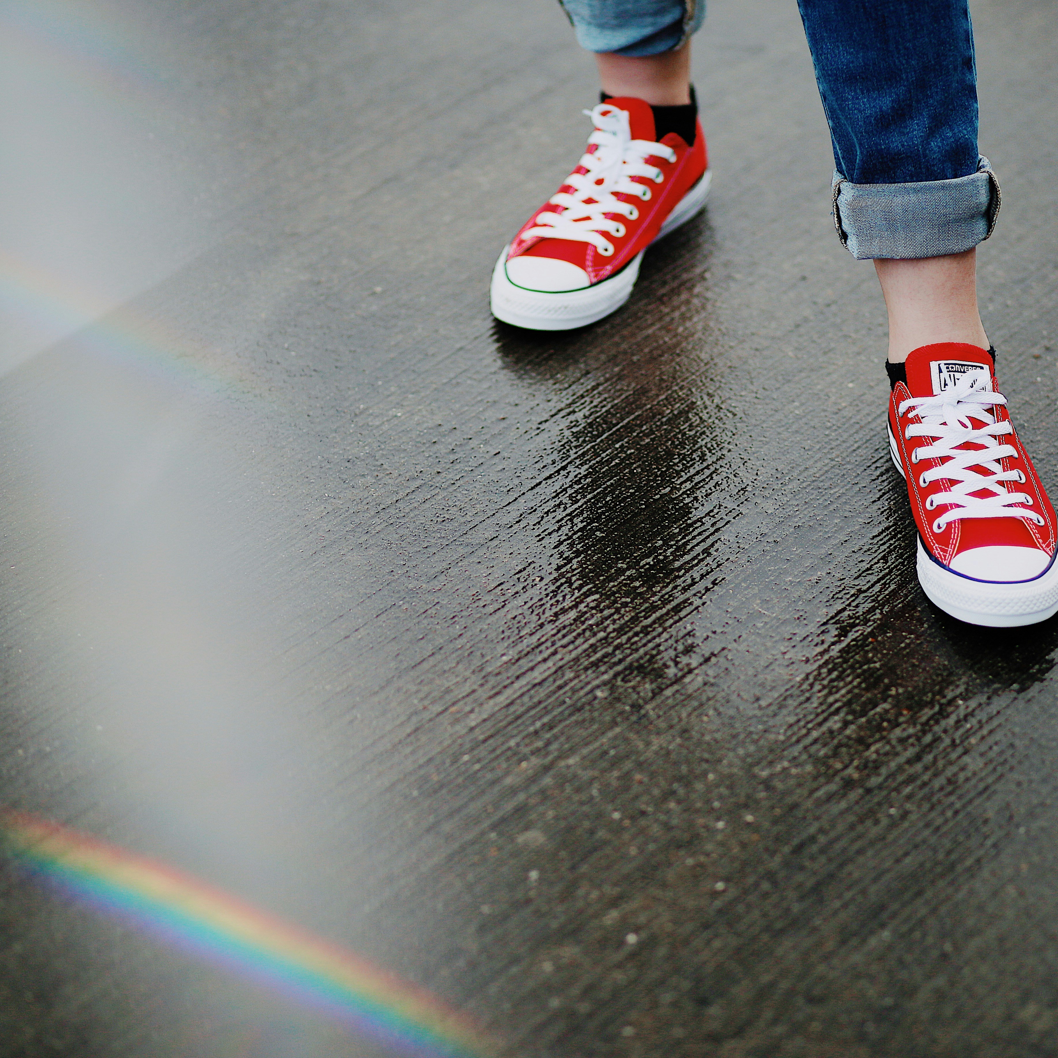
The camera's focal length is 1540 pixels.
The true width of the red canvas upper located at <965, 529> is 8.2 cm.
The width of the red canvas shoe located at <973, 494> is 8.8 cm.
The white rubber toe cap located at <1000, 563> is at a depth of 100.2 cm.
The camera sees the red canvas shoe located at <973, 494> at a depth of 105.1 cm.
Judging from the image, the rolled denim cuff located at <916, 215> is about 11.3 cm long.
